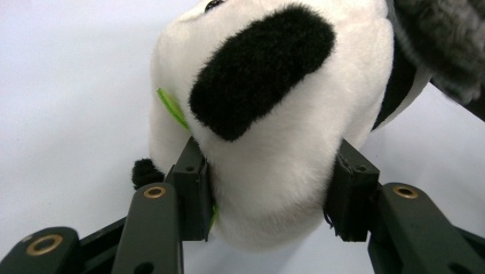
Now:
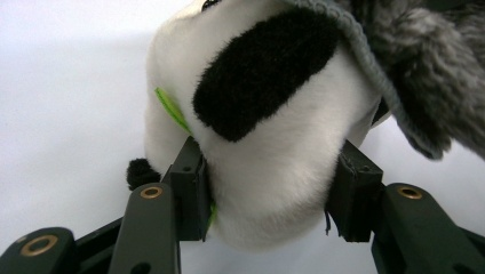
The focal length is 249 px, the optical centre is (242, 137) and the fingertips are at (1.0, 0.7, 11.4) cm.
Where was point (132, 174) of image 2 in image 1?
[136, 174]
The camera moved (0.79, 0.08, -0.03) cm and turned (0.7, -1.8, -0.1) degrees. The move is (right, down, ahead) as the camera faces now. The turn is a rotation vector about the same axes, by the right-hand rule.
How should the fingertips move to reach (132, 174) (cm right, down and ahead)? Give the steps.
Match in image 1: (136, 174)
Lens distortion: small
Without the rotation = (136, 174) rotated by (-0.7, 1.8, 0.1) degrees = (145, 176)
Parallax in x = 145 − 132 = 13 px
Pixels from centre = 145 − 242 = -97 px
Depth = (focal length × move right − pixels from centre × move ahead) / parallax = (249 × 0.79 − (-97) × (-0.03)) / 13 = (196.71 − 2.91) / 13 = 193.8 / 13 = 14.9 cm
Right of the camera = (x − centre x) × depth / focal length = (132 − 242) × 14.9 / 249 = -6.6 cm
Down from the camera = (y − centre y) × depth / focal length = (174 − 137) × 14.9 / 249 = 2.2 cm
From the fingertips = (right, down, depth) − fingertips = (-6.6, 2.2, 14.9) − (1.0, 0.7, 11.4) = (-7.6, 1.5, 3.5) cm
Is that point where the fingertips would close? no
